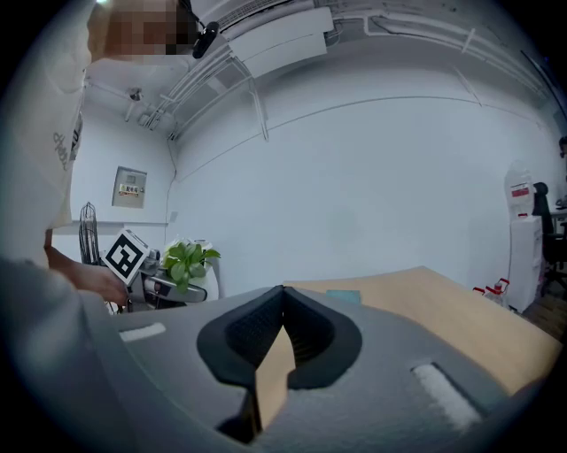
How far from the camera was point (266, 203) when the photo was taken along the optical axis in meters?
1.100

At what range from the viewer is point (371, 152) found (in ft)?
2.638

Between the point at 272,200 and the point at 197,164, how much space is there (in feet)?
4.260

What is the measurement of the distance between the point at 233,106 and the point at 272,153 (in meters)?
1.040

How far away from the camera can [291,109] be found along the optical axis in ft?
3.459

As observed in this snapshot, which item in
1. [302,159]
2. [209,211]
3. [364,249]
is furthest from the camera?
[209,211]

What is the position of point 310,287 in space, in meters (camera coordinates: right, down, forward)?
(0.166, 0.403, 0.780)

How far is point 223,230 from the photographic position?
4.171 ft

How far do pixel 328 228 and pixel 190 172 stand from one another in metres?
1.895

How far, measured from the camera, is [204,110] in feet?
4.653

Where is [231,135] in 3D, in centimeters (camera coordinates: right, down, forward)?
(-58.9, -98.0, 130.9)

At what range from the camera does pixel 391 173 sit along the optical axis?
0.751 m

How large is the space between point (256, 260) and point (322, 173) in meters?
0.876

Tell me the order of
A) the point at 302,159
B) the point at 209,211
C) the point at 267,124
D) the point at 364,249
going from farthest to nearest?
the point at 209,211 → the point at 267,124 → the point at 302,159 → the point at 364,249

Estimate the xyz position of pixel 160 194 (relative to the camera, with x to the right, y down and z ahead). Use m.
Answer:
(-1.816, -0.417, 1.552)

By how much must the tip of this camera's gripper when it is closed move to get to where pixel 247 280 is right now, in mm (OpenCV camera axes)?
(-322, 472, 1038)

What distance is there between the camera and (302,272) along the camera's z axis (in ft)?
3.145

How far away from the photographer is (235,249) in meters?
1.206

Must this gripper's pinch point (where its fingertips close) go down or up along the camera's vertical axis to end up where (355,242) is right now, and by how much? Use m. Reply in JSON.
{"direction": "down", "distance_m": 0.084}

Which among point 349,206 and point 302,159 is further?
point 302,159

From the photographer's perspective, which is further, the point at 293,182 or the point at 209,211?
the point at 209,211

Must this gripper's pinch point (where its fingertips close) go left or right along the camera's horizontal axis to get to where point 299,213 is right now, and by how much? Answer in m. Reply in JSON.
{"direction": "right", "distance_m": 0.120}

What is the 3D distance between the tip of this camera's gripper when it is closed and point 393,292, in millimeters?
700

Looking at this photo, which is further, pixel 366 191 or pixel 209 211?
pixel 209 211

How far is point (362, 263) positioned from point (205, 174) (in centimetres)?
182.4

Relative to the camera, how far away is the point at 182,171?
1669mm

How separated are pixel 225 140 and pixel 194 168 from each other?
0.608 metres
